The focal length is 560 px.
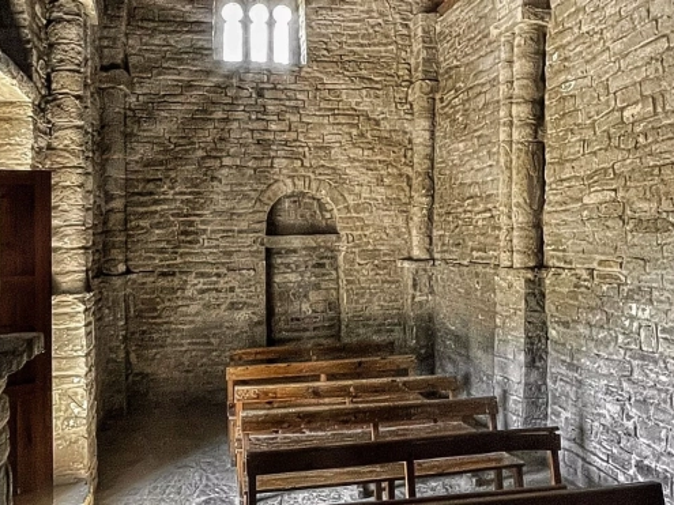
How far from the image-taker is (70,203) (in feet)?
17.0

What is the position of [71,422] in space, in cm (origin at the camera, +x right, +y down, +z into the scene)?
(-237, 152, 500)

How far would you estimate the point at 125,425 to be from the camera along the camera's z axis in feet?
23.2

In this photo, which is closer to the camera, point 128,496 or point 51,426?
point 51,426

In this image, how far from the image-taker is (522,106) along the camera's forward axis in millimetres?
5977

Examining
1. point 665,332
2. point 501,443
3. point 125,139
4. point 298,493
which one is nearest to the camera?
point 501,443

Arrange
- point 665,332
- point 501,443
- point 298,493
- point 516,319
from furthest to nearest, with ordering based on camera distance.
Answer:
point 516,319
point 298,493
point 665,332
point 501,443

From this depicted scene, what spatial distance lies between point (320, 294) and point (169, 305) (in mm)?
2193

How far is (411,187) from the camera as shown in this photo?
8659 mm

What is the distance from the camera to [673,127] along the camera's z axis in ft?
13.9

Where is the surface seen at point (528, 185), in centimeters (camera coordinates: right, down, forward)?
(204, -71, 598)

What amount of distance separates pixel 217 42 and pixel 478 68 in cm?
373

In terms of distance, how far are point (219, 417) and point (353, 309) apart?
2.46 metres

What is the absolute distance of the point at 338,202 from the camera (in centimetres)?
845

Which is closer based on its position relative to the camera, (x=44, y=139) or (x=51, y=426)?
(x=51, y=426)

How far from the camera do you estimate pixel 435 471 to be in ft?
14.2

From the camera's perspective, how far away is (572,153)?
5.51 meters

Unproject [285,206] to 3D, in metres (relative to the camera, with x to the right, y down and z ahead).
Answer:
(-0.78, -0.70, 8.42)

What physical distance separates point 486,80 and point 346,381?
404cm

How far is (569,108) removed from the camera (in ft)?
18.2

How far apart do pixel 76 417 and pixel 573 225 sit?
4969mm

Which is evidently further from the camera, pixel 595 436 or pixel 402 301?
pixel 402 301

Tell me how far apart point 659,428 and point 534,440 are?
138 cm
